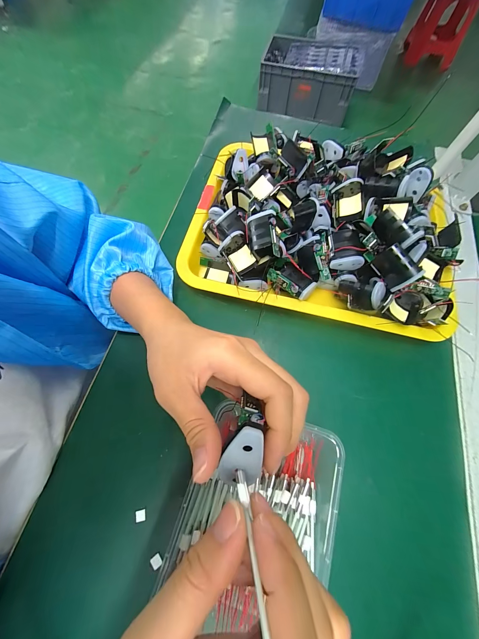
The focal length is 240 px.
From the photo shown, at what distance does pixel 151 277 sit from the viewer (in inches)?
10.71

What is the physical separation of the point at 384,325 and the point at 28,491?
1.241 feet

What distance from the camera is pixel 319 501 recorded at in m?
0.20

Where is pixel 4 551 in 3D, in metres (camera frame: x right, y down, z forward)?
(-0.208, 0.205, 0.216)

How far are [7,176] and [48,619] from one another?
1.172 ft

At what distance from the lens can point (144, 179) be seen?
161.9cm

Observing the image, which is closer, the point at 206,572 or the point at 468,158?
the point at 206,572

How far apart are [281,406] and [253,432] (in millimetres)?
20

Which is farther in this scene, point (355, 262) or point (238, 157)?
point (238, 157)

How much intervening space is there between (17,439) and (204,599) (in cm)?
20.2

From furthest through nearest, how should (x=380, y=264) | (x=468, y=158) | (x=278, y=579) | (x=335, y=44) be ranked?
(x=335, y=44)
(x=468, y=158)
(x=380, y=264)
(x=278, y=579)

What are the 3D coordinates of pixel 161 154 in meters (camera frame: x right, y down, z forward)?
(-0.500, -1.049, 1.554)

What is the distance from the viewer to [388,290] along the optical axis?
0.879 feet

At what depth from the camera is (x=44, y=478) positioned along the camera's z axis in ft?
0.74

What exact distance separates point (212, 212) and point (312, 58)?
205.9 cm

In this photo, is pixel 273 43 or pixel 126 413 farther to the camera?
pixel 273 43

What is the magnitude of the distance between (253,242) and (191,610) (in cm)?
27.0

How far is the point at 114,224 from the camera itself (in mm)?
254

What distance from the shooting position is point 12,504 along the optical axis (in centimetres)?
21.0

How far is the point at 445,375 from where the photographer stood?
0.28 m

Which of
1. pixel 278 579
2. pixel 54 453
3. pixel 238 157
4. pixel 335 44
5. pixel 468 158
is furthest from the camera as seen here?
pixel 335 44

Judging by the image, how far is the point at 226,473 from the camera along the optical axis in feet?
0.42

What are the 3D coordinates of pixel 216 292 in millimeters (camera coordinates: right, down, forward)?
(-26, -32, 281)
